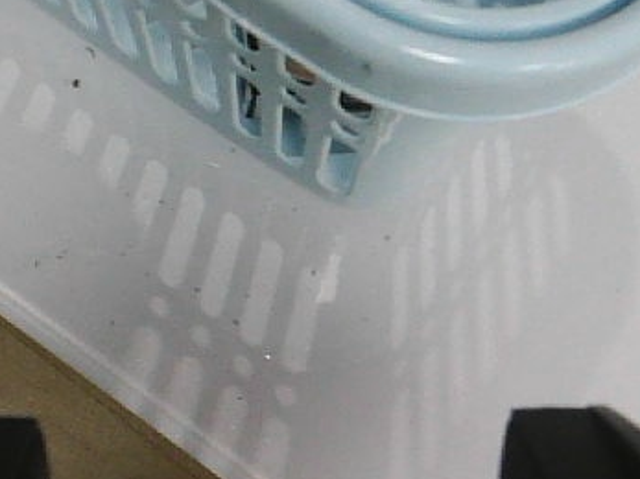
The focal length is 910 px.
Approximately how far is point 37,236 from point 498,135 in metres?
0.20

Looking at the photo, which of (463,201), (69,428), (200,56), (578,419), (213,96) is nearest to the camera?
(578,419)

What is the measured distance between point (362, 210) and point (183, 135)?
3.18 inches

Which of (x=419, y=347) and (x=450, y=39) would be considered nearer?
(x=450, y=39)

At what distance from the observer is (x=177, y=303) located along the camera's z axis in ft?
1.16

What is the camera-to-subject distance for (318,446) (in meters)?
0.34

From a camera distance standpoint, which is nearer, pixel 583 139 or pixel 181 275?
pixel 181 275

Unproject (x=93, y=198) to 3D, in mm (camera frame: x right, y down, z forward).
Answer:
(-92, -17, 363)

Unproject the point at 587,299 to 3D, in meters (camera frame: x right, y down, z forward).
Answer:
(0.107, 0.024, 0.375)

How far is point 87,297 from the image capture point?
35.1cm

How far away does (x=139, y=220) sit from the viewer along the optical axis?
1.189 feet

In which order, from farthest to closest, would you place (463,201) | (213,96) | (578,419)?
(463,201) → (213,96) → (578,419)

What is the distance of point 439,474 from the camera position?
1.138 ft

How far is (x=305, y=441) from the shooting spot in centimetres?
34.4

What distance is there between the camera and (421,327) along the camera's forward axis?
14.30 inches

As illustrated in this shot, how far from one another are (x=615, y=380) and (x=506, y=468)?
0.891ft

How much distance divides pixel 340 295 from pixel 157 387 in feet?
0.26

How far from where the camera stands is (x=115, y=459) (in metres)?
1.09

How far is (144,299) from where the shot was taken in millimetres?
353

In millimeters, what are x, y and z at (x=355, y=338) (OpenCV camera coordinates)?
(14, 39, 359)

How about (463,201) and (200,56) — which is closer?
(200,56)

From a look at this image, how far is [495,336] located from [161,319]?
132mm

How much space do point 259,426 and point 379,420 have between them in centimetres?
4.6
